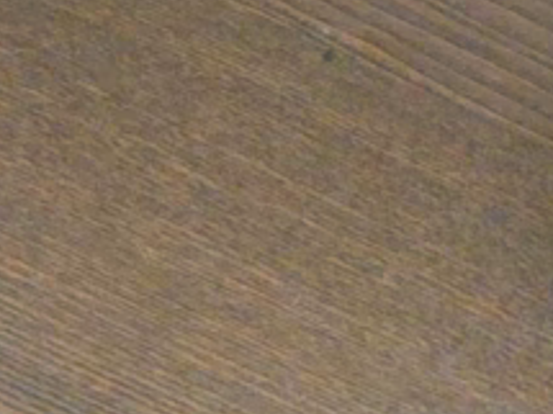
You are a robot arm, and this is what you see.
1. How far apart, point to point, are pixel (495, 204) and pixel (528, 3)?
1) 3.1cm
2) 13.8cm
3) 6.6cm
3
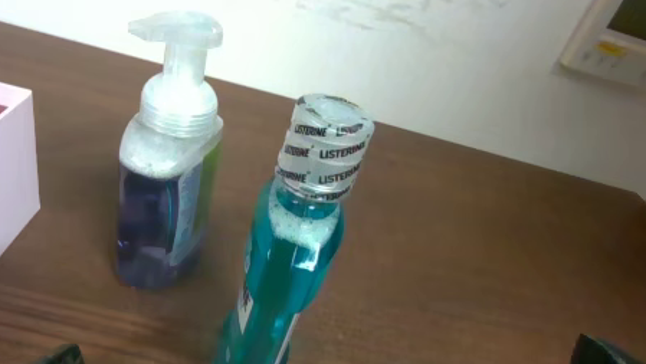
2. How far apart, point to point, are pixel (228, 169) and pixel (148, 217)?
1) 17.8cm
2) 10.3cm
1
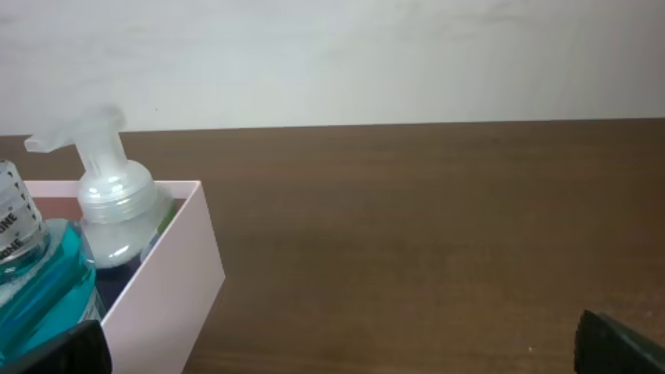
3. How far apart, point to point, are pixel (86, 338) and pixel (366, 310)?
1) 39.1cm
2) 26.1cm
2
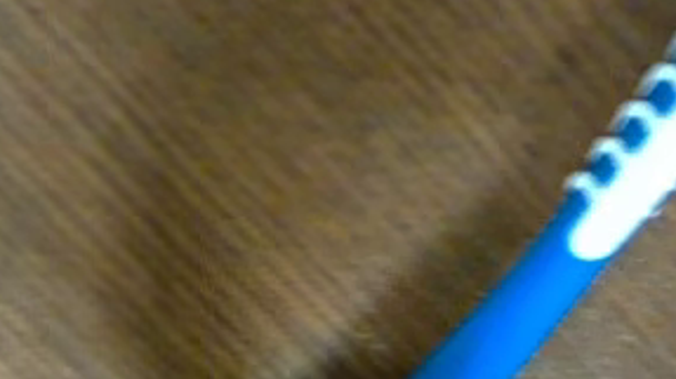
4. How far apart, point to point, are pixel (599, 24) and pixel (55, 45)?
1) 2.9cm
2) 6.3cm
3) 29.0cm
4) 13.5cm
2
